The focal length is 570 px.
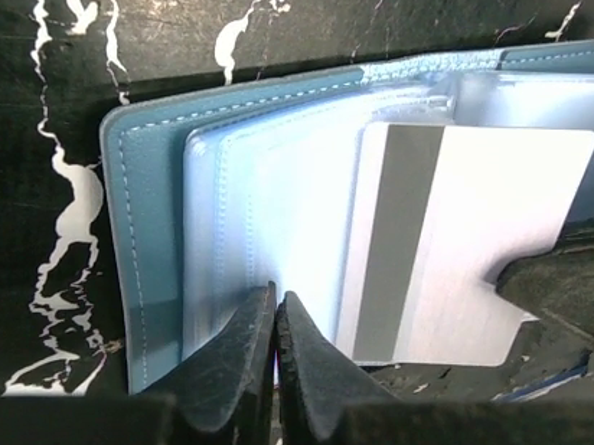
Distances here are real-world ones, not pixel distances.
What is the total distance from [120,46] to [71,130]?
18mm

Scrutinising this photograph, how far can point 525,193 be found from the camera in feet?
0.458

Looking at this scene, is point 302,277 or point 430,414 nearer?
point 430,414

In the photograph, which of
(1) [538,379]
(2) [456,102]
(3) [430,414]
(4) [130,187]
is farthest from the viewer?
(1) [538,379]

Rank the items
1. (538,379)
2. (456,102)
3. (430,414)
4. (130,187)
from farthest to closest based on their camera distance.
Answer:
(538,379) > (456,102) > (130,187) > (430,414)

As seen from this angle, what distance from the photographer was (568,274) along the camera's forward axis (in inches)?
5.67

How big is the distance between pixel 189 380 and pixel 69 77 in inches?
2.18

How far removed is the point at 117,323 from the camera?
0.448 ft

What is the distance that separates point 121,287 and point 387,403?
0.326 ft

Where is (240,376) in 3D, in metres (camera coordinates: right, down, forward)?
(-0.009, 0.023, 0.085)

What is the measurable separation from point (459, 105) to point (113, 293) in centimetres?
9.5

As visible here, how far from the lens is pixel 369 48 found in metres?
0.127

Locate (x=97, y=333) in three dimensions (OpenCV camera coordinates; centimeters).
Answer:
(-4.8, 2.7, 13.5)

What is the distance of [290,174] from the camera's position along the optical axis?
0.125 meters

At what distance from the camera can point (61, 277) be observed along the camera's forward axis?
0.392 feet

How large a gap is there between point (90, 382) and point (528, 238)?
120 millimetres

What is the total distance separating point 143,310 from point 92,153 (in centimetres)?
4.0

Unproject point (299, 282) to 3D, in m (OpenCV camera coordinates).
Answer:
(0.000, 0.016, 0.147)

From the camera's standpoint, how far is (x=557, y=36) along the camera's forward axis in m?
0.159

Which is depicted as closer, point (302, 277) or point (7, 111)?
point (7, 111)

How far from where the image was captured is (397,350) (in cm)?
17.3

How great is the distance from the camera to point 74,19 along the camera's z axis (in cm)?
9.1

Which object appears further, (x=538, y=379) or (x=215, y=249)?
(x=538, y=379)
